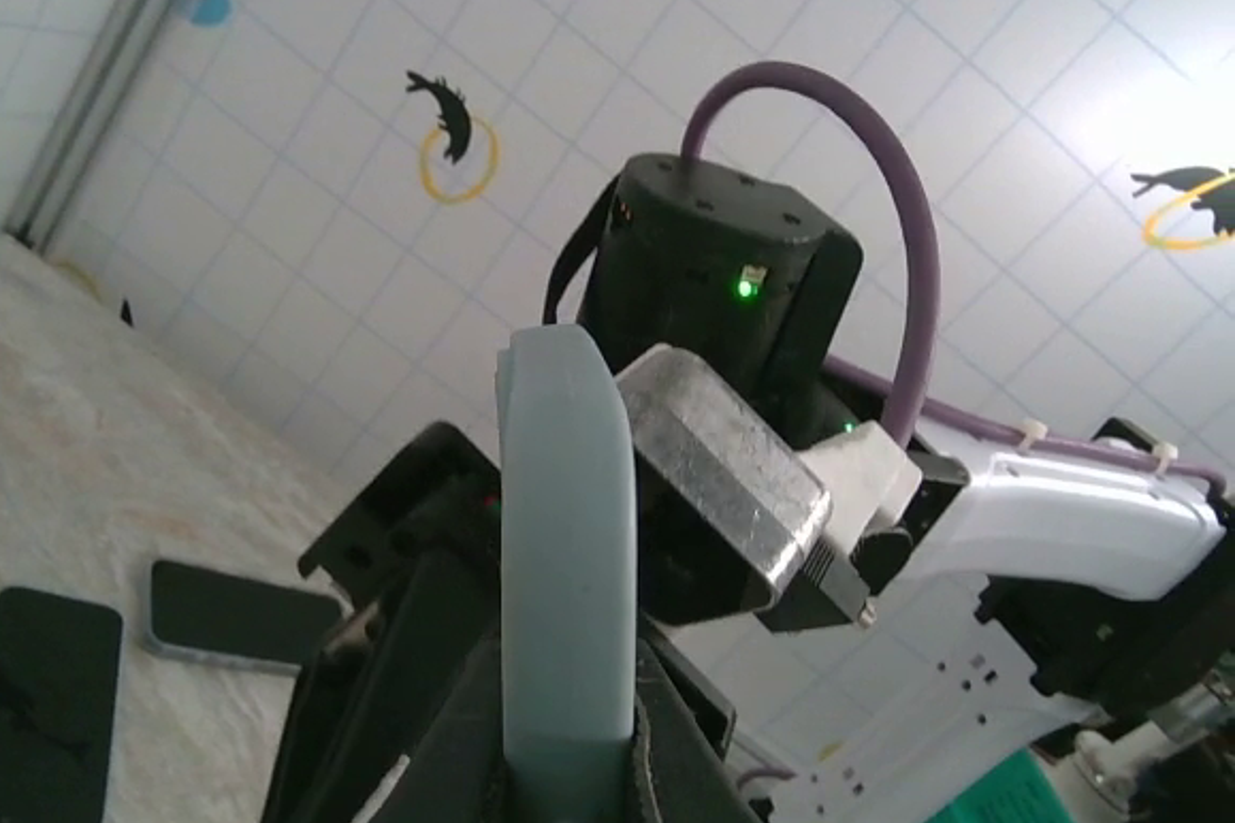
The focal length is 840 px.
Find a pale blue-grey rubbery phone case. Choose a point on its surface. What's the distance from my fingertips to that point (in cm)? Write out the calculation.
Where the fingertips would meet: pixel (561, 682), depth ≈ 9.6 cm
Pale blue-grey rubbery phone case: pixel (564, 521), depth ≈ 7.1 cm
Ahead = object depth - fingertip depth = 7.1 - 9.6 = -2.5 cm
Right of the fingertips ≈ 0.0 cm
Down from the fingertips ≈ -2.2 cm
Straight-line distance = √(ahead² + right² + down²) = √((-2.5)² + 0.0² + (-2.2)²) = 3.3 cm
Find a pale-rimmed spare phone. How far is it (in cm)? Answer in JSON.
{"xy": [30, 713], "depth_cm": 42.0}
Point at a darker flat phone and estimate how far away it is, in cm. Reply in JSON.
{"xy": [244, 615], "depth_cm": 56.2}
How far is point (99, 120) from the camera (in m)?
0.740
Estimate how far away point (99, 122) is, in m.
0.741
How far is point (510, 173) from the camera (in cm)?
74.0
